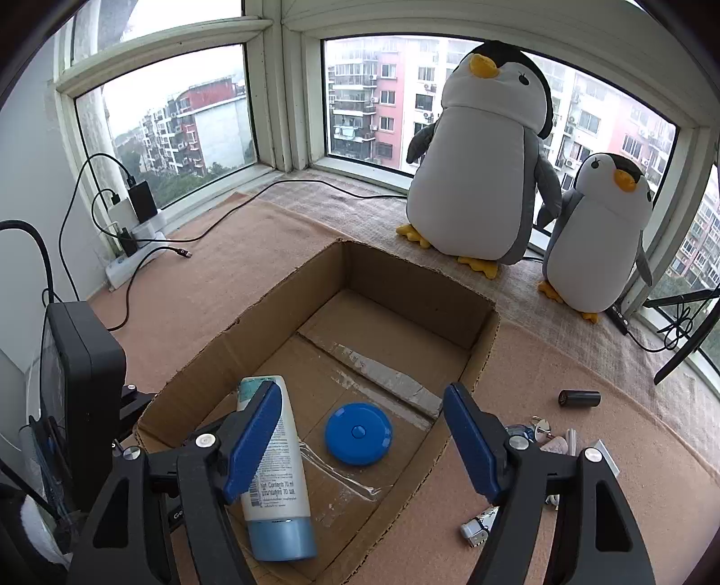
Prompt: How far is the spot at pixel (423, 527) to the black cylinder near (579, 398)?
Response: 18.9 cm

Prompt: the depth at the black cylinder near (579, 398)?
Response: 20.1 cm

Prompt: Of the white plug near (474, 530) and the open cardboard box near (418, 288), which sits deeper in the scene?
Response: the open cardboard box

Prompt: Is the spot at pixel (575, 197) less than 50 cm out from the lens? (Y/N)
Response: Y

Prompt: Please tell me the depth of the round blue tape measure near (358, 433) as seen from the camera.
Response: 19.0 cm

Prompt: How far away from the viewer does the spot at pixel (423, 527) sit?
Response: 15.5 cm

